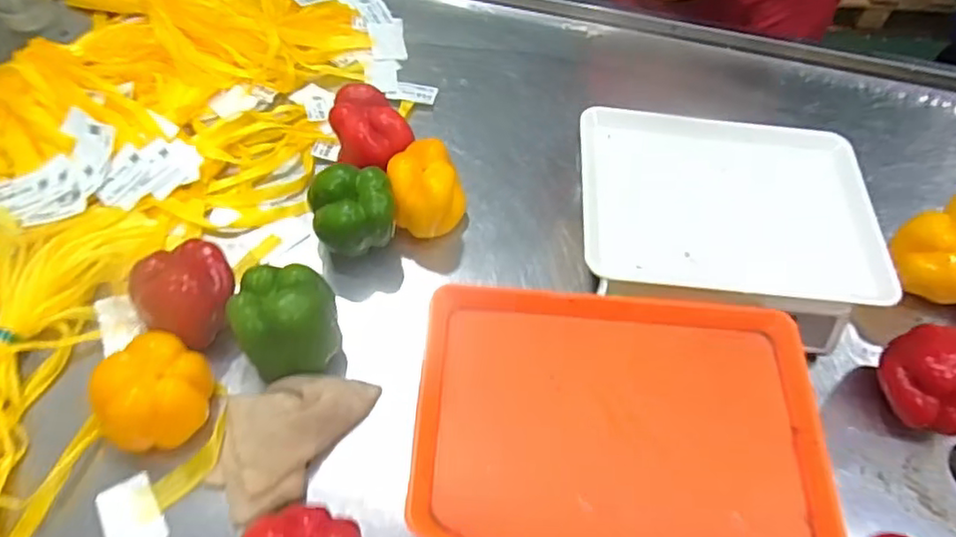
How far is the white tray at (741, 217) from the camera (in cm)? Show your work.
Edges: (581, 191), (878, 221)
Physical size ~ 29.0 cm
Size in pixels = sqrt((878 - 581)**2 + (221 - 191)**2) = 299 px
Focal length ~ 640 px
Depth = focal length * physical size / size in pixels = 640 * 29.0 / 299 = 62.1 cm
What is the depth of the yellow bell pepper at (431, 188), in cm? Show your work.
Edges: (426, 138), (426, 239)
Physical size ~ 10.3 cm
Size in pixels = 239 - 138 = 101 px
Depth = focal length * physical size / size in pixels = 640 * 10.3 / 101 = 65.3 cm
